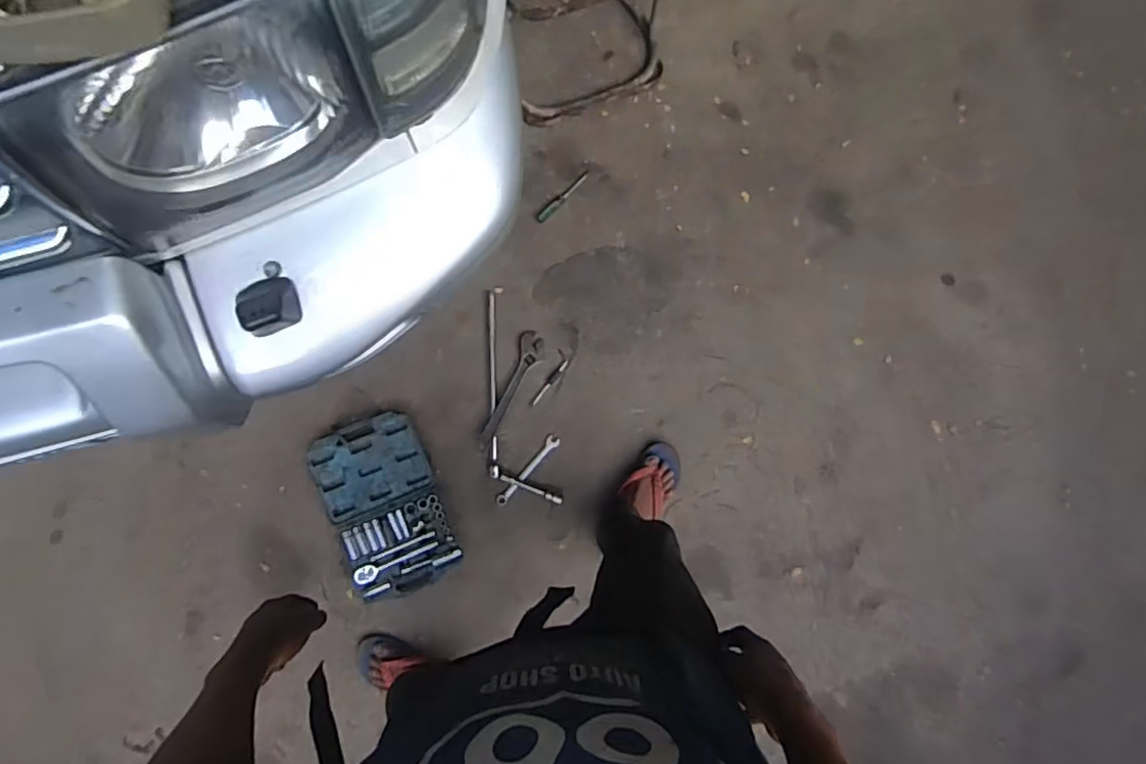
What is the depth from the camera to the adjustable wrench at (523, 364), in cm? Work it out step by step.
Opposite edges: (531, 330), (485, 445)
Physical size across the line of sight ≈ 27.9 cm
Size in the image = √((531 − 485)² + (445 − 330)²) = 124 px
Focal length ≈ 620 px
Depth = focal length × physical size / size in the image = 620 × 27.9 / 124 = 139.5 cm
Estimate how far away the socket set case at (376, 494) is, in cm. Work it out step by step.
Opposite edges: (353, 421), (415, 590)
Physical size across the line of sight ≈ 38.8 cm
Size in the image = √((415 − 353)² + (590 − 421)²) = 180 px
Depth = focal length × physical size / size in the image = 620 × 38.8 / 180 = 133.6 cm
